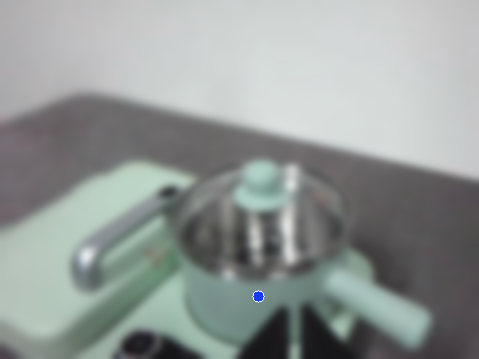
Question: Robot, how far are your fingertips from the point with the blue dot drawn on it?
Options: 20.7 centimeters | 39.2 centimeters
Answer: 20.7 centimeters

